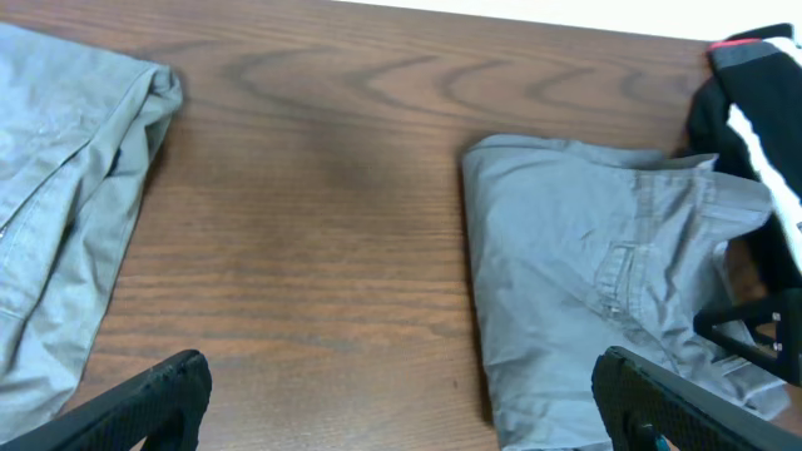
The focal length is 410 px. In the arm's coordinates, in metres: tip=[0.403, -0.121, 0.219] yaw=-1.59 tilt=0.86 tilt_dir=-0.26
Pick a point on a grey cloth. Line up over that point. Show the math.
Grey cloth: at (603, 223)
Spot straight below the gripper: (317, 379)
Gap right in the picture ≈ 0.231 m
Gap up in the picture ≈ 0.130 m
Picture right, in the arm's axes = (cos(yaw), sin(yaw)) = (cos(-1.59), sin(-1.59)) = (-0.019, -1.000)
Picture up, in the arm's axes = (-sin(yaw), cos(yaw)) = (1.000, -0.019)
Move = gap right × picture right + gap up × picture up = 0.231 × (-0.019, -1.000) + 0.130 × (1.000, -0.019) = (0.126, -0.233) m
Goal = tip + move = (0.403, -0.121) + (0.126, -0.233) = (0.529, -0.354) m
Distance to move = √(0.126² + (-0.233)²) = 0.265 m
Already lined up (within 0.02 m)? 0.265 ≥ 0.02, so no
